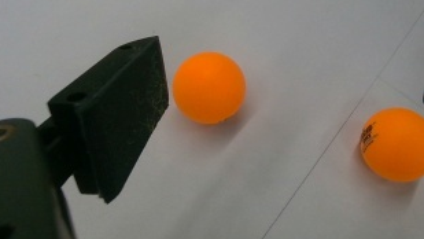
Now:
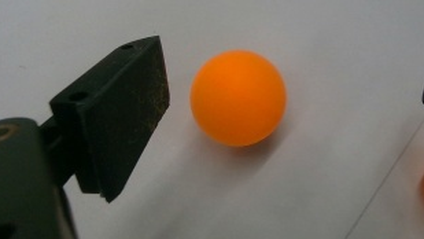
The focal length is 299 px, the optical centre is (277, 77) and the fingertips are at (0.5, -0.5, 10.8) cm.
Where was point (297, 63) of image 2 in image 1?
[258, 62]
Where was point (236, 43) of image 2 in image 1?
[211, 50]
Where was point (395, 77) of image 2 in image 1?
[337, 71]
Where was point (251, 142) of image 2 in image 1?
[219, 120]
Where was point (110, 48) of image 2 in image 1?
[108, 50]
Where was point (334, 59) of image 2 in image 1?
[288, 59]
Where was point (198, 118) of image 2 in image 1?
[177, 102]
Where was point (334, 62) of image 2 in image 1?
[288, 61]
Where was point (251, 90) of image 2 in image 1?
[217, 78]
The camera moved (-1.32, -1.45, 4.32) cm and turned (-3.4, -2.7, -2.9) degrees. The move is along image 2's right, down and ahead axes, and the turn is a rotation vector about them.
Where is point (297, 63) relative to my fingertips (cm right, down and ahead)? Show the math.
Match in image 1: (258, 62)
Lens distortion: small
With the camera's turn undone = (258, 62) rotated by (3.4, 2.7, 2.9) degrees = (273, 44)
Parallax in x = 273 - 297 = -24 px
Pixels from centre = 273 - 277 = -4 px
Depth = (focal length · move right - pixels from centre · move ahead) / parallax = (299 · (-1.32) - (-4) · 4.32) / (-24) = (-394.68 - (-17.28)) / (-24) = -377.4 / (-24) = 15.7 cm
Right of the camera = (x - centre x) · depth / focal length = (297 - 277) · 15.7 / 299 = 1.1 cm
Down from the camera = (y - centre y) · depth / focal length = (63 - 77) · 15.7 / 299 = -0.7 cm
Offset = (right, down, depth) - fingertips = (1.1, -0.7, 15.7) - (0.5, -0.5, 10.8) = (0.6, -0.2, 4.9) cm
Between the fingers? no
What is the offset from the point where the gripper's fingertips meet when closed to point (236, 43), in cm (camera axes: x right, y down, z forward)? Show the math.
Match in image 1: (211, 50)
Lens distortion: small
With the camera's turn undone = (211, 50) rotated by (3.4, 2.7, 2.9) degrees = (227, 29)
Parallax in y = 29 - 43 = -14 px
Pixels from centre = 29 - 77 = -48 px
Depth = (focal length · move down - pixels from centre · move ahead) / parallax = (299 · (-1.45) - (-48) · 4.32) / (-14) = (-433.55 - (-207.36)) / (-14) = -226.19 / (-14) = 16.2 cm
Right of the camera = (x - centre x) · depth / focal length = (236 - 277) · 16.2 / 299 = -2.2 cm
Down from the camera = (y - centre y) · depth / focal length = (43 - 77) · 16.2 / 299 = -1.8 cm
Offset = (right, down, depth) - fingertips = (-2.2, -1.8, 16.2) - (0.5, -0.5, 10.8) = (-2.7, -1.3, 5.4) cm
Between the fingers? no
